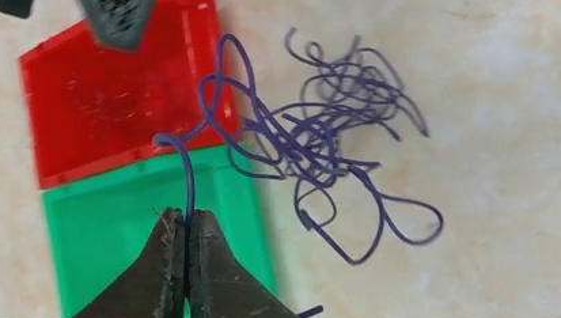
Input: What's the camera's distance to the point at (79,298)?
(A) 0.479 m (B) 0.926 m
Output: (A)
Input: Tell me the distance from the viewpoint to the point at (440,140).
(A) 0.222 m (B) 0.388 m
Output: (B)
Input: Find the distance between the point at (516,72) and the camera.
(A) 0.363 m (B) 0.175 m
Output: (A)
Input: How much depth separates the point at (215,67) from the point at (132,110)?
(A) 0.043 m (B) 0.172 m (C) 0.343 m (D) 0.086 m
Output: (D)
